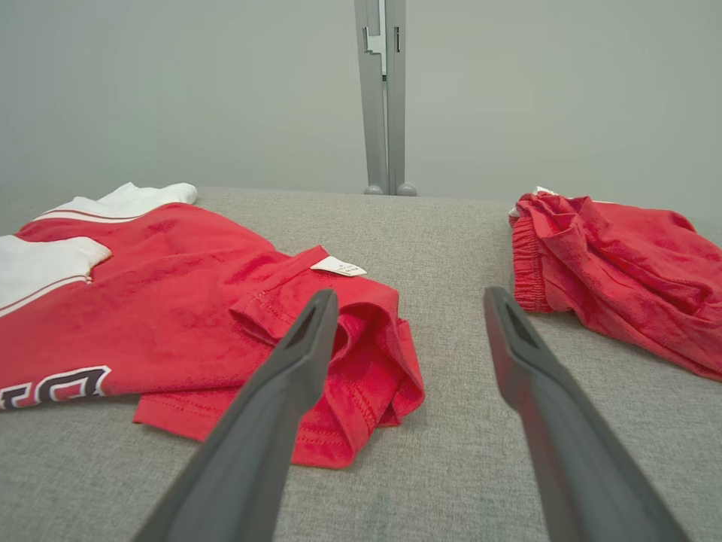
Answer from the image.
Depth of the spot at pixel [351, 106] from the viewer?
60.2cm
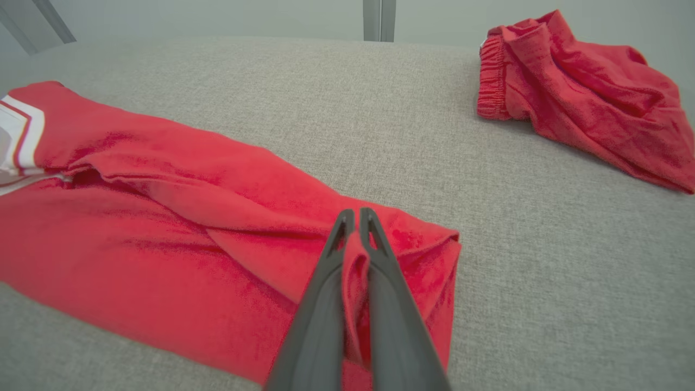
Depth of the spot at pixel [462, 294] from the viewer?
13.2cm
